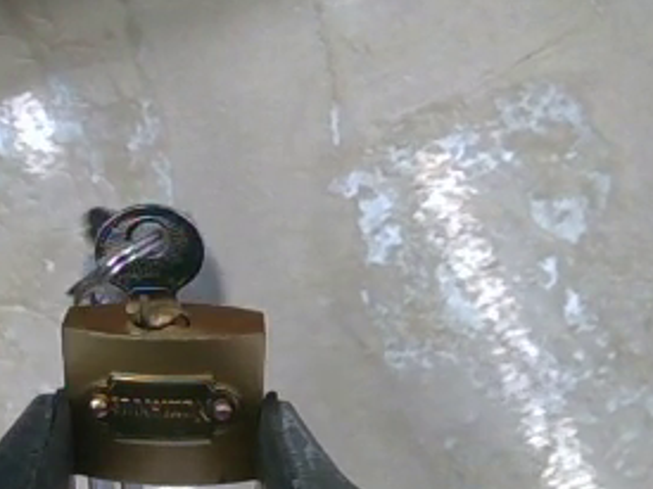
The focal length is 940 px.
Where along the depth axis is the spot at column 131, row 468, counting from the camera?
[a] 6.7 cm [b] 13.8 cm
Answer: [b] 13.8 cm
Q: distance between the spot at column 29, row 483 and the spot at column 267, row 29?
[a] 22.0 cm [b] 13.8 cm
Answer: [a] 22.0 cm
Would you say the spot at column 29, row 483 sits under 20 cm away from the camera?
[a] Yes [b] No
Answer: [a] Yes
